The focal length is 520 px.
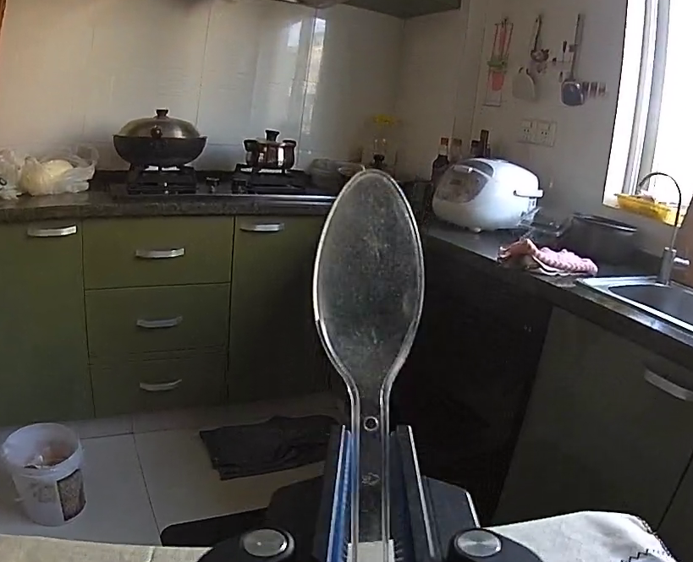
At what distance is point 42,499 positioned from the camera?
1133mm

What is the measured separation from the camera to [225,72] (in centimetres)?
193.6

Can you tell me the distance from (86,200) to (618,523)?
1.53 m

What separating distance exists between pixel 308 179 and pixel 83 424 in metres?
1.22

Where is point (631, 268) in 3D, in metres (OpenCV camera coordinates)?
(0.783, -0.045, 1.284)

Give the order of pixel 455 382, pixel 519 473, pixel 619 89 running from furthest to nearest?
pixel 619 89
pixel 455 382
pixel 519 473

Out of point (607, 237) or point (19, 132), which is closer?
point (607, 237)

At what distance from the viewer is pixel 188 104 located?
1.90 metres

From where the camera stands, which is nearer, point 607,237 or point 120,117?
point 607,237

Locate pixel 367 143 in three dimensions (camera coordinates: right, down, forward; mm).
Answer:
(91, -614, 2263)

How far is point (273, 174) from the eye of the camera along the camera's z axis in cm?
189.4

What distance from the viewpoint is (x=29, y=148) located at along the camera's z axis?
5.429 feet

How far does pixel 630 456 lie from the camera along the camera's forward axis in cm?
82.6

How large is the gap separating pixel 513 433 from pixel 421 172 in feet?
4.17

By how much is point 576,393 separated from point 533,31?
53.87 inches

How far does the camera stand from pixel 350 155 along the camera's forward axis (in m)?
2.28

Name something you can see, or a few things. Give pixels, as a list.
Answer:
- clear plastic spoon (370, 287)

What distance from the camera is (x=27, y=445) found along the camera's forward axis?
1.21 m
